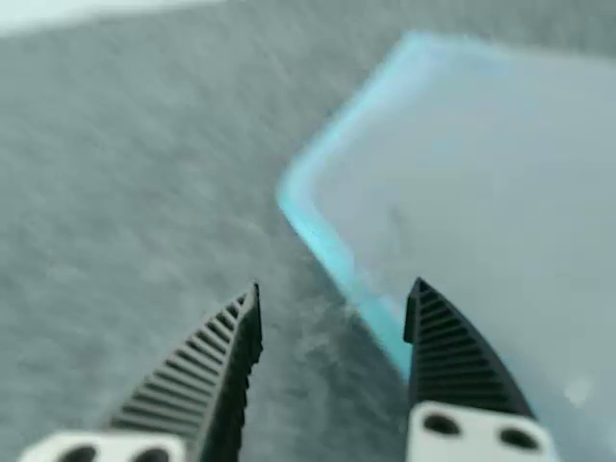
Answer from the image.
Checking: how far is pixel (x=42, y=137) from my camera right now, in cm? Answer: 30.7cm
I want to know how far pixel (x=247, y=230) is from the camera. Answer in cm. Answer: 25.4cm
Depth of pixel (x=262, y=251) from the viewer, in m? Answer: 0.246m
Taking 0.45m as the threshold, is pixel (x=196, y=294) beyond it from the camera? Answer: no
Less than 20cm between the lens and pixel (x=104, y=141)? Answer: no
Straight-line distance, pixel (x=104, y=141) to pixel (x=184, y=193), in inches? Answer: 3.1in
